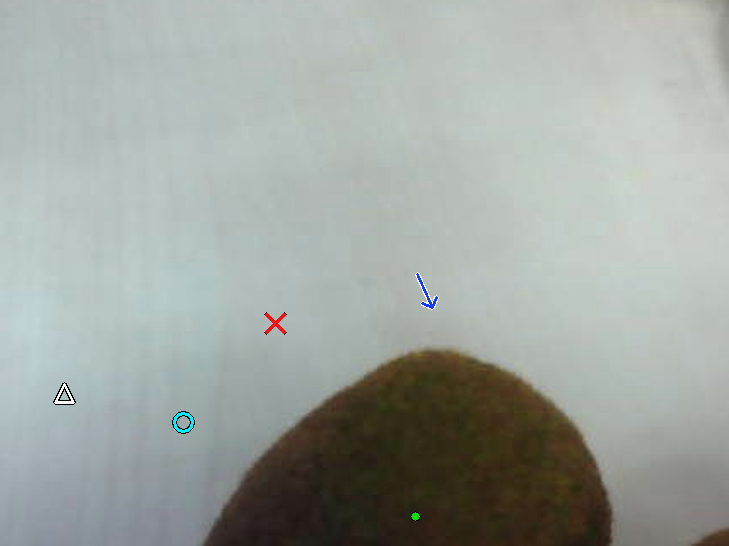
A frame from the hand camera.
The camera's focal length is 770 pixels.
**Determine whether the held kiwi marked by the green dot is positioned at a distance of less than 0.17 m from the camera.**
Yes.

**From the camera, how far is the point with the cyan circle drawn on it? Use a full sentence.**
The estimated depth of the point with the cyan circle drawn on it from the camera is 0.161 m.

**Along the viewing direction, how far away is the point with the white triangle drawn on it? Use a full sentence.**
Along the camera's viewing axis, the point with the white triangle drawn on it is 0.162 m out.

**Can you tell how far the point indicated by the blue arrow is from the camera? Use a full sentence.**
The distance from the camera to the point indicated by the blue arrow comes out to 0.177 m.

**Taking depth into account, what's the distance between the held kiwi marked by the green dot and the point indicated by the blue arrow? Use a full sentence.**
The held kiwi marked by the green dot and the point indicated by the blue arrow are 0.088 m apart.

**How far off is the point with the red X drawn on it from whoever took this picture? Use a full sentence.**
The point with the red X drawn on it is at a depth of 0.172 m.

